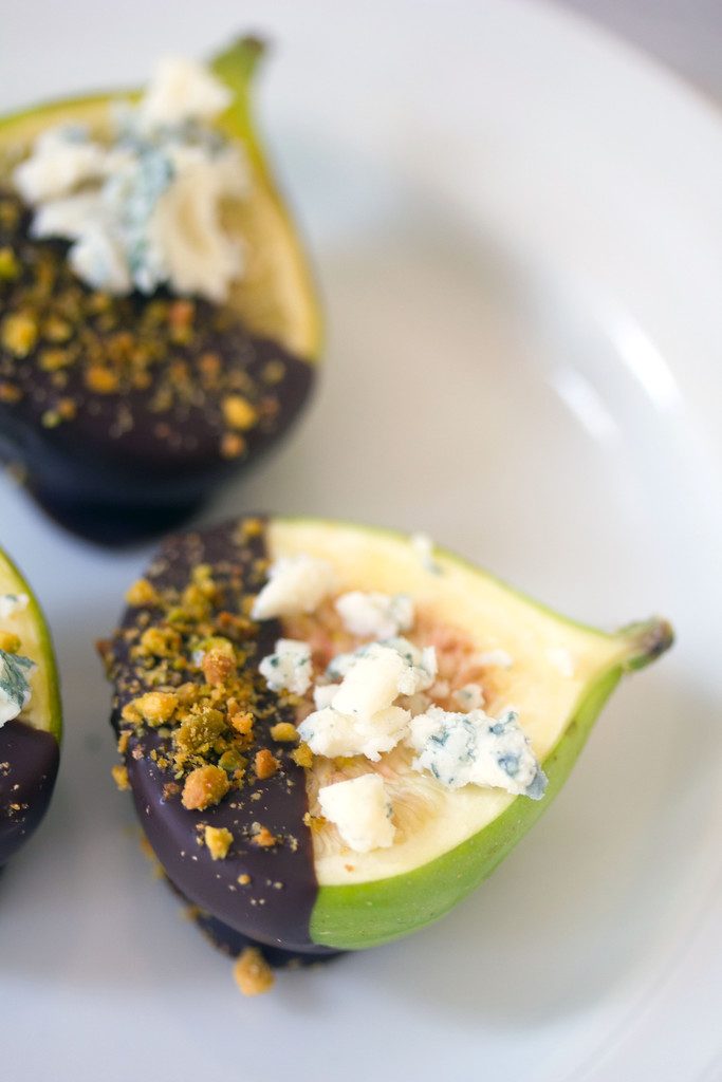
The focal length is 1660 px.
3.2 cm wide hole, the chocolate-dipped fig located at (346, 726) pass or not
Answer:
nope
How far is the chocolate-dipped fig located at (346, 726) from where the picture was taken? (in cm) Number only.
Answer:
17
